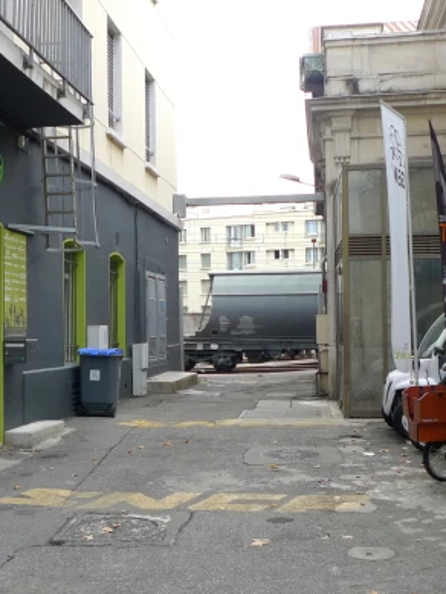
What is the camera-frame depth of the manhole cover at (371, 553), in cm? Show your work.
Edges: (347, 552), (394, 554)
Actual span parallel to the image plane: about 32.9 cm
Span in pixels = sqrt((394 - 347)^2 + (554 - 552)^2) = 47 px
Focal length: about 850 px
Depth = focal length * actual span / span in pixels = 850 * 32.9 / 47 = 595.0 cm
